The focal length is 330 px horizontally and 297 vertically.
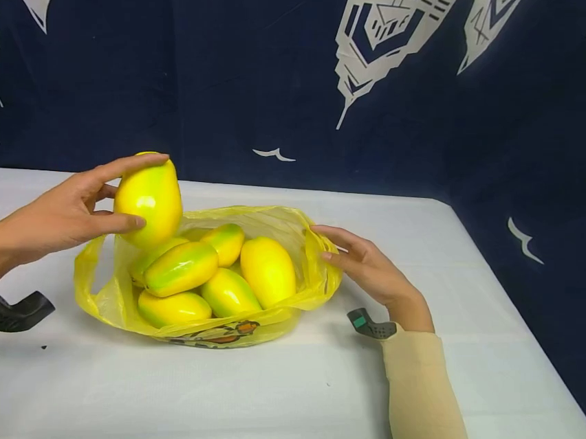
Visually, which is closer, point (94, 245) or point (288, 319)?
point (94, 245)

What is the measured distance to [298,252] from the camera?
1.831ft

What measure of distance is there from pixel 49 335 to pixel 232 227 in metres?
0.324

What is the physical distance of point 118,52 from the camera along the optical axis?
418 millimetres

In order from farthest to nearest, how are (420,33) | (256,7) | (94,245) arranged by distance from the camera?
(420,33) → (256,7) → (94,245)

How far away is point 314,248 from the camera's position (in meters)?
0.501

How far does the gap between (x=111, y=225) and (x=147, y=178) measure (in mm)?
70

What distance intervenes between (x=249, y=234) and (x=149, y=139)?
0.269 m

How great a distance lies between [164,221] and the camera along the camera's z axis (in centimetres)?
30.0

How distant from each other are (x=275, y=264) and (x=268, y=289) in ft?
0.144

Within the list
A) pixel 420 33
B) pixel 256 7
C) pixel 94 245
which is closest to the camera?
pixel 94 245

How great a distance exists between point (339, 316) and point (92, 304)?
0.369 metres

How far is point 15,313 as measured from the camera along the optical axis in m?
0.237

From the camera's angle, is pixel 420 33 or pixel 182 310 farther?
pixel 420 33

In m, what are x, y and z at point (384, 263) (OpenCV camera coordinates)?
(0.121, 0.067, 0.482)

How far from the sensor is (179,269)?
41.1 centimetres

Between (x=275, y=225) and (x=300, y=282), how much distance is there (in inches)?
4.15

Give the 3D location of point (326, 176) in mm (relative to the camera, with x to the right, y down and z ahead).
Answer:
(69, -100, 716)

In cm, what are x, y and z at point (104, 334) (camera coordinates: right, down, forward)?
(-25.9, 18.0, 41.9)

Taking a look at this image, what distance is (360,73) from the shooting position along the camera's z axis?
20.72 inches

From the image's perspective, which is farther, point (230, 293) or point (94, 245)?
point (230, 293)

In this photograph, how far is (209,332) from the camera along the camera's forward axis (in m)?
0.419

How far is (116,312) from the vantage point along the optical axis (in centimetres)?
35.7
